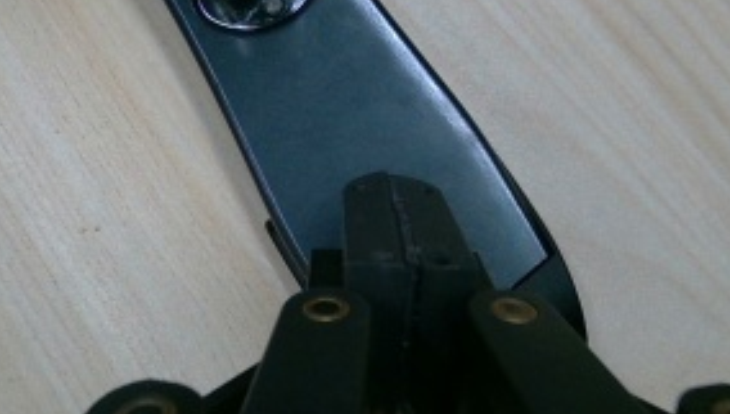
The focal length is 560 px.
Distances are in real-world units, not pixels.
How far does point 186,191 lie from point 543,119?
86 mm

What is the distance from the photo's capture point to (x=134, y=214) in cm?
12.7

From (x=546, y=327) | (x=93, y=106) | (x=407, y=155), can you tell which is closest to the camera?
(x=546, y=327)

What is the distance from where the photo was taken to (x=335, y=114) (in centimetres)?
11.2

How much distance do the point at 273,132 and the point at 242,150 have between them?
0.010m

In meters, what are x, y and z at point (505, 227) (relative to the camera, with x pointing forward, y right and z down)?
(0.106, 0.026, 0.004)

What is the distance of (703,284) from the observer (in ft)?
0.434

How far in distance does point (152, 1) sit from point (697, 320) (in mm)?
149

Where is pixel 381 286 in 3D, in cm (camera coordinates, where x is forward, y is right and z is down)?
(7.8, 0.2, 1.1)

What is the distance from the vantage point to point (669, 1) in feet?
0.463

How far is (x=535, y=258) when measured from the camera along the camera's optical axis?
0.105m

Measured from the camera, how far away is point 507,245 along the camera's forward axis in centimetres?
10.5

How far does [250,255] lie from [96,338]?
0.039 metres

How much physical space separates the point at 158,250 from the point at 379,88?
62mm

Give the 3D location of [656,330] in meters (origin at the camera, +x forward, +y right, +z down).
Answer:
(0.130, 0.066, 0.028)

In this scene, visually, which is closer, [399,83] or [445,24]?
[399,83]

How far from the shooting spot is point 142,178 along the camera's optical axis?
0.128m

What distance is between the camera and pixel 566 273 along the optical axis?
0.377ft

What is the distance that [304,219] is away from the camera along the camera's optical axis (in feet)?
0.348

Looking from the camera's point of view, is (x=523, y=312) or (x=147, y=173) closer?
(x=523, y=312)

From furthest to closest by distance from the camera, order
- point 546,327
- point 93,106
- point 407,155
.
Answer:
point 93,106 → point 407,155 → point 546,327

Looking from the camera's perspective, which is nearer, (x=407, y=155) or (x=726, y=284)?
(x=407, y=155)
